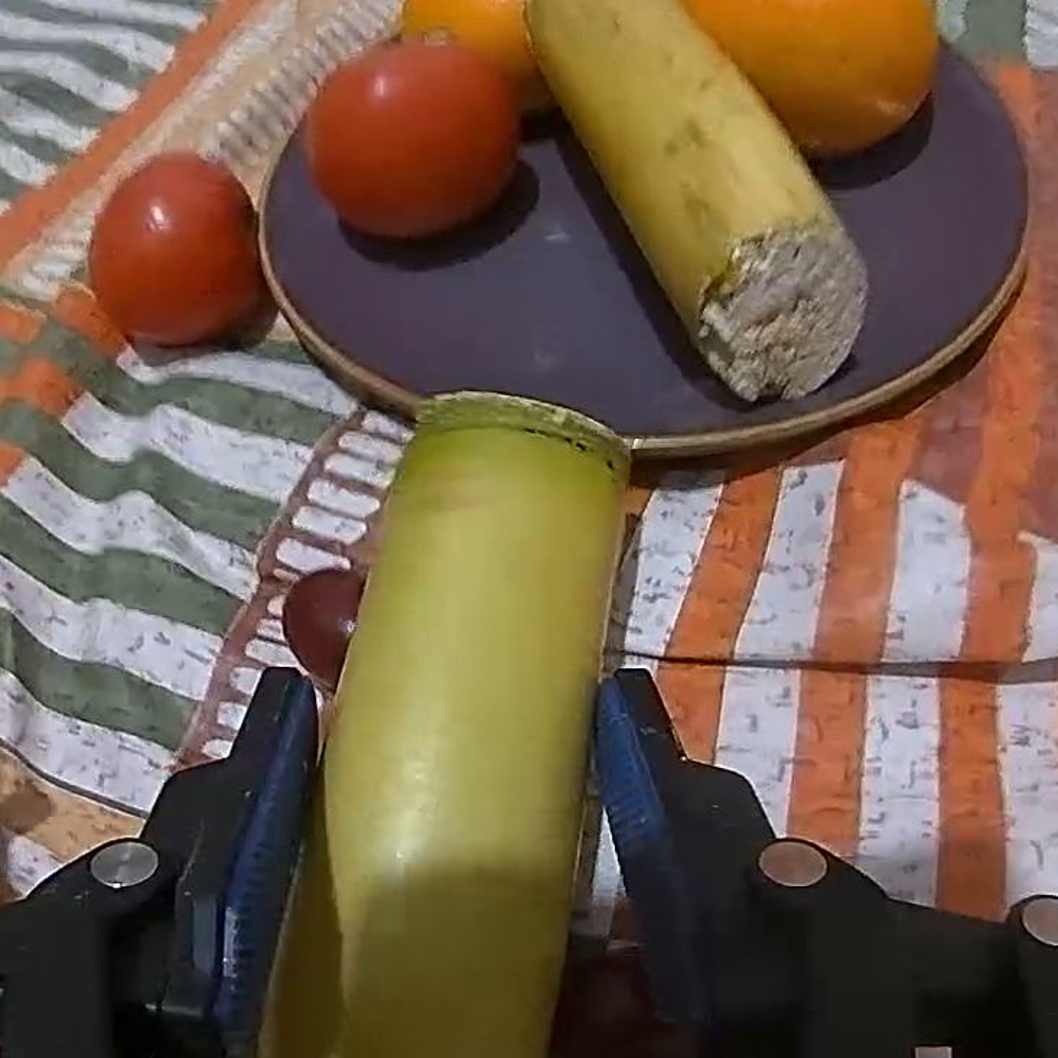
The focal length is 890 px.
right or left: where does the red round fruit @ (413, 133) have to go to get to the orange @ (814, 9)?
right
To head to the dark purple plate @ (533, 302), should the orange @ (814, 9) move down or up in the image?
down
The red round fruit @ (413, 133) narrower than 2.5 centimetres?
no
